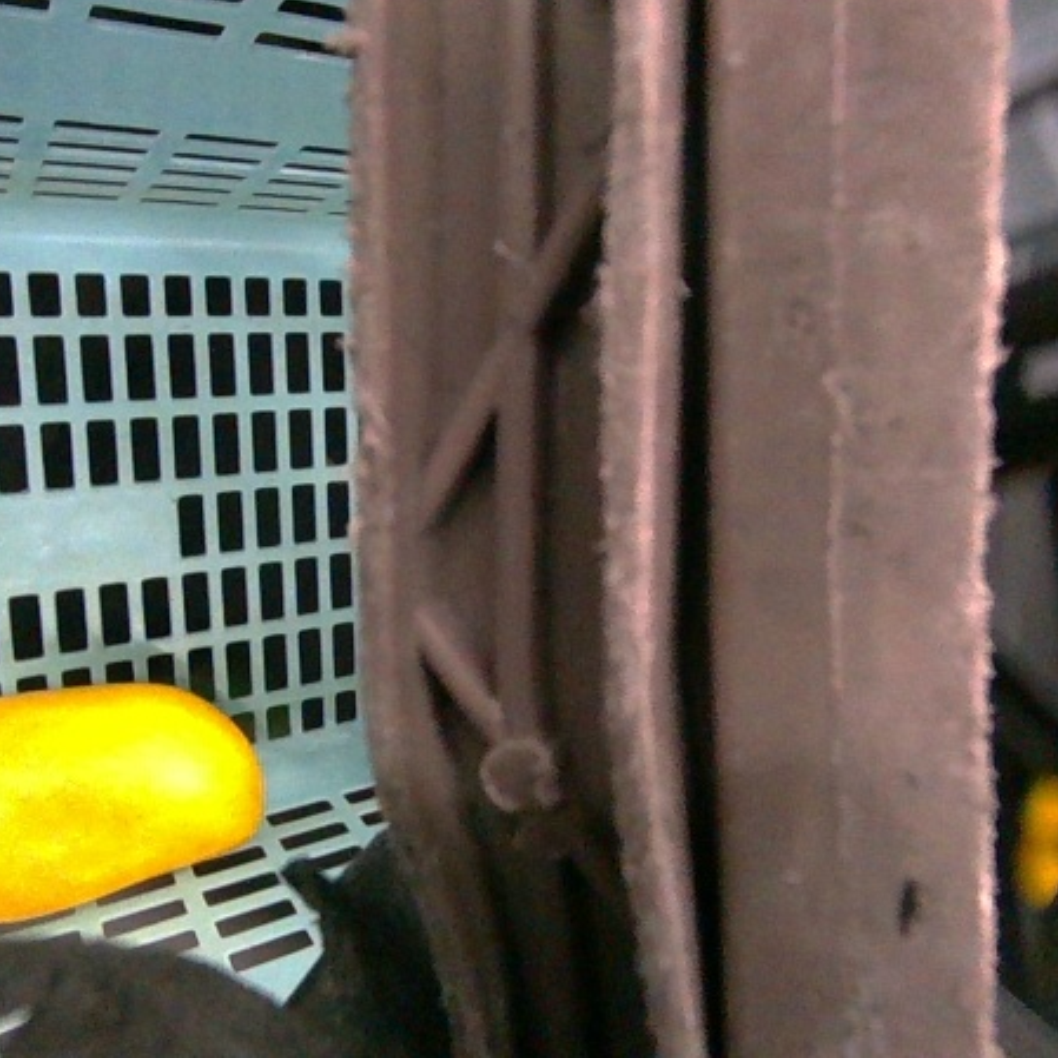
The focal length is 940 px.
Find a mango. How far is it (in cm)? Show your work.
Position in the image: (50, 802)
Opposite edges: (28, 694), (67, 909)
Size in the image = √((67 - 28)² + (909 - 694)²) = 219 px
Actual size ≈ 6.1 cm
Distance = focal length × actual size / size in the image = 940 × 6.1 / 219 = 26.2 cm
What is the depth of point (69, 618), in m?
0.30
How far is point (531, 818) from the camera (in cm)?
7.9
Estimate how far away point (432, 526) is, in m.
0.08
